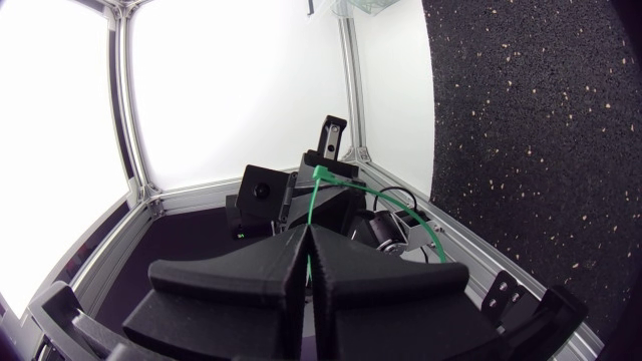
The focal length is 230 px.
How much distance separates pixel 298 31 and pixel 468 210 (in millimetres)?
665

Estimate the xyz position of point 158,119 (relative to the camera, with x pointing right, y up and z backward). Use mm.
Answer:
(-495, 160, -608)

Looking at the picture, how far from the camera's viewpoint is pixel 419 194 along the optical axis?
46.8 cm

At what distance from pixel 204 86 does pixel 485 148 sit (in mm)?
721

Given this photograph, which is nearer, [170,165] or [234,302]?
[234,302]

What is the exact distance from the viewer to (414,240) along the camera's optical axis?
383mm

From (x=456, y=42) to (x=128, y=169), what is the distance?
905 mm

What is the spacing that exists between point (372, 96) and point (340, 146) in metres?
0.210

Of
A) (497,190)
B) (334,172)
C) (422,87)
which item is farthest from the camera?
(422,87)

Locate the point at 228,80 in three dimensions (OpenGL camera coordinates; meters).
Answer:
(-0.255, 0.271, -0.629)

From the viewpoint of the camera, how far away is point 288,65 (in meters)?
0.654

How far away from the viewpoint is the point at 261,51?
622mm

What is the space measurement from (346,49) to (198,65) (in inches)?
18.42

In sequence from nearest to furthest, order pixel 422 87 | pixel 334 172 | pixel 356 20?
pixel 334 172
pixel 422 87
pixel 356 20

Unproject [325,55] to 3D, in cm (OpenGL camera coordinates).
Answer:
(4.5, 36.4, -66.6)

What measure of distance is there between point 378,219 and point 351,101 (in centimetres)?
43.1

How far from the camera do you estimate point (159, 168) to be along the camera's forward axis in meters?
0.653

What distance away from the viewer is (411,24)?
36.3cm

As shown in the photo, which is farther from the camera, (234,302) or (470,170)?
(470,170)

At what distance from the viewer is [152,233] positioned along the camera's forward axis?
159.3 cm

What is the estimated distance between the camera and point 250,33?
0.596 m

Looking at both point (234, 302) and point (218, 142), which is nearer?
point (234, 302)

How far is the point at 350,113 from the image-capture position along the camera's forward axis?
72.2cm
